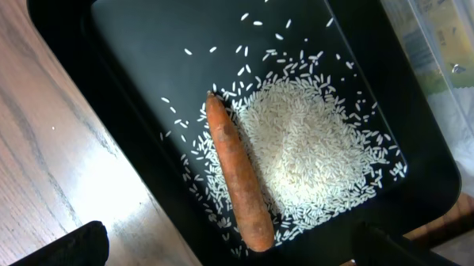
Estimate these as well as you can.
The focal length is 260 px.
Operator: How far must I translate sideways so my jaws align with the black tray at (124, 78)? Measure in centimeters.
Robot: Left by 8.2 centimeters
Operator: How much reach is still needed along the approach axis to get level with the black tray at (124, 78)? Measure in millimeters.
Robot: 136 millimeters
